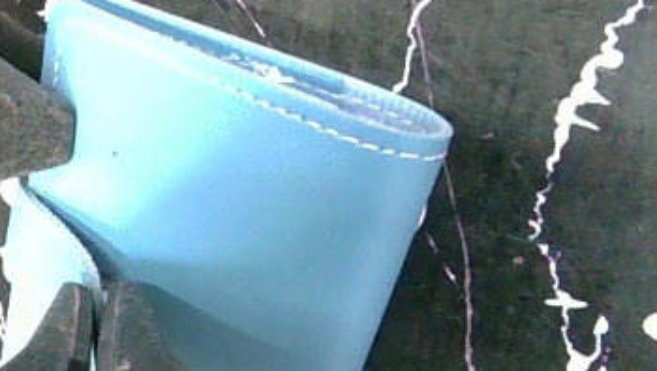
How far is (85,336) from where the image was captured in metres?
0.11

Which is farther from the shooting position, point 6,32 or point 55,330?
point 6,32

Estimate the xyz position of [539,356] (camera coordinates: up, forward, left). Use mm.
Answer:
(-29, 146, -34)

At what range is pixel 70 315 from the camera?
0.380ft

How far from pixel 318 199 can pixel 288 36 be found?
0.03 m

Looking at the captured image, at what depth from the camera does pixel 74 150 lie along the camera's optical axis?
143 millimetres

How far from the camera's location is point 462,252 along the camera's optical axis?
0.14 m

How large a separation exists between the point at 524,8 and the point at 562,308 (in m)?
0.05

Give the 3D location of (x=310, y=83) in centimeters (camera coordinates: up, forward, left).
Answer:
(1.6, 13.3, 0.3)

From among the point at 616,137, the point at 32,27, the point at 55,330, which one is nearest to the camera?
the point at 55,330

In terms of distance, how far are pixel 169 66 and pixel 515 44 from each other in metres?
0.05

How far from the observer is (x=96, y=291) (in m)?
0.14

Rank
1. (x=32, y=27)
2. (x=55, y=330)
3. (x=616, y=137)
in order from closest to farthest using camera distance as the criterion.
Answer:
(x=55, y=330)
(x=616, y=137)
(x=32, y=27)

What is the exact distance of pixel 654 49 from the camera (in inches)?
4.89

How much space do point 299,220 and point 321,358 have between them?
0.082 ft

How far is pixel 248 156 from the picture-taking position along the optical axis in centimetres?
13.0

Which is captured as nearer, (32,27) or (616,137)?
(616,137)

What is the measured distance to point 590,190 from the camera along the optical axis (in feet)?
0.44

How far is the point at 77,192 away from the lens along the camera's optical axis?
5.71 inches

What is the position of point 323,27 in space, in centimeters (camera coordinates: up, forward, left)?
(2.6, 13.9, 0.1)

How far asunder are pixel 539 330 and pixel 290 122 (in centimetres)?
5.5
